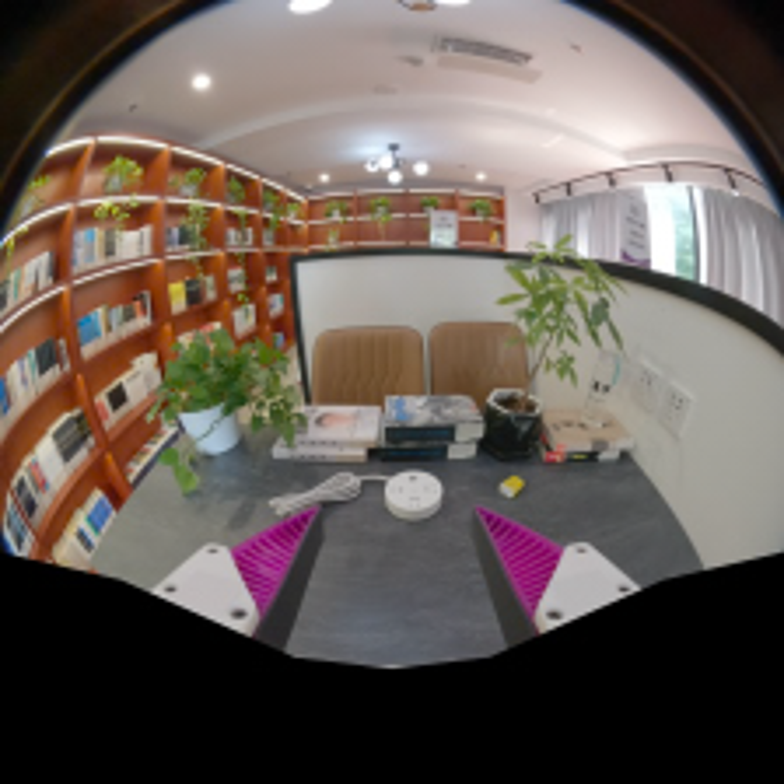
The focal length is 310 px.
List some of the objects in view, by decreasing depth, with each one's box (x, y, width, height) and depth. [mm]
green plant: [469, 200, 25, 20]; 4097 mm
green plant: [228, 175, 17, 28]; 2199 mm
brown chair: [427, 322, 101, 88]; 1176 mm
brown chair: [312, 326, 115, 80]; 1130 mm
book: [294, 406, 88, 42]; 681 mm
book: [273, 438, 95, 24]; 634 mm
book: [382, 396, 101, 48]; 631 mm
book: [542, 410, 92, 42]; 627 mm
book: [371, 441, 105, 21]; 623 mm
white plant pot: [178, 402, 64, 53]; 597 mm
black plant pot: [480, 388, 62, 74]; 590 mm
green plant: [147, 329, 157, 165]; 537 mm
small yellow object: [500, 476, 25, 21]; 519 mm
white round power strip: [385, 472, 59, 50]; 501 mm

